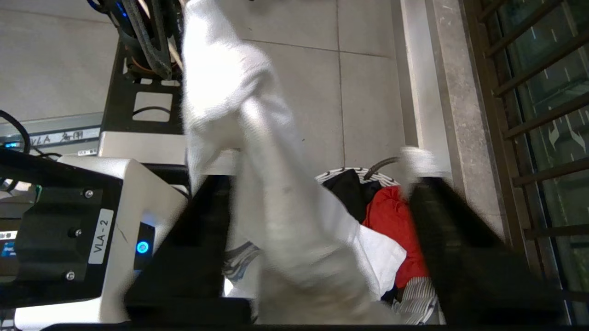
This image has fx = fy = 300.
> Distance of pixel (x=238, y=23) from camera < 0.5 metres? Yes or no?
no
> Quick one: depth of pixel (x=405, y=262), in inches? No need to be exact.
about 24 inches
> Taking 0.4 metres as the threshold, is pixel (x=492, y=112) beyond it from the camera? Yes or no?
yes
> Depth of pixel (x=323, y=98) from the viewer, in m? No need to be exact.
about 1.13 metres
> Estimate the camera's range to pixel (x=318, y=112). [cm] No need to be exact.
about 111 centimetres
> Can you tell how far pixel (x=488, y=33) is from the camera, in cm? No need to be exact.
about 90 centimetres
